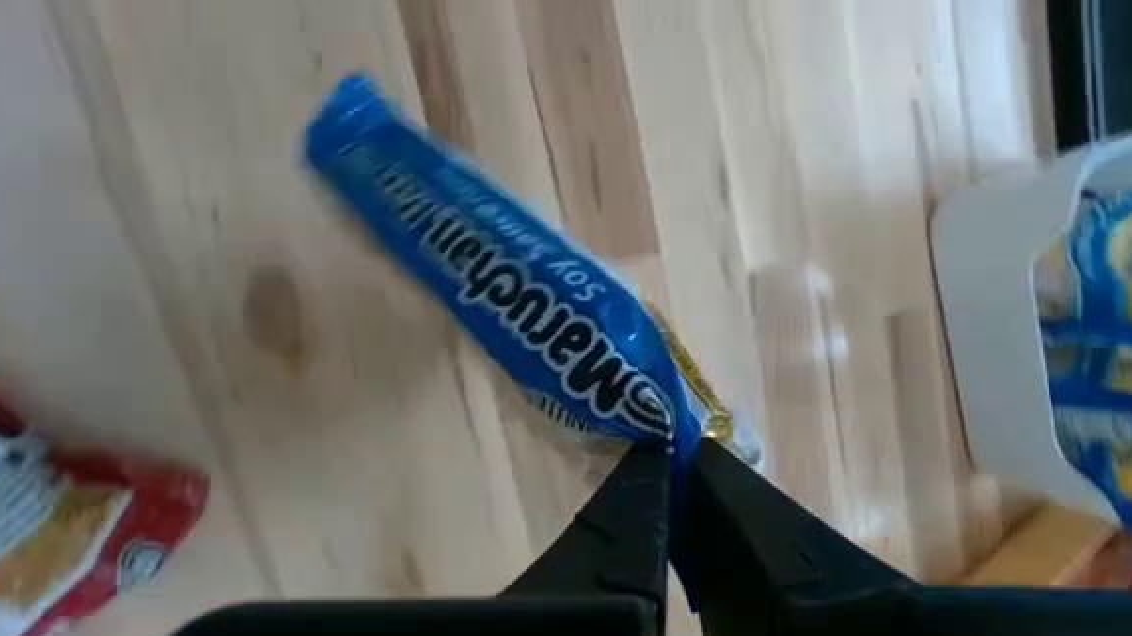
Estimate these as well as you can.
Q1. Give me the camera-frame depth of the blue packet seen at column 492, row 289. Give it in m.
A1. 0.112 metres

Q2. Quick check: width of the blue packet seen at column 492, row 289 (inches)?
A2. 0.9 inches

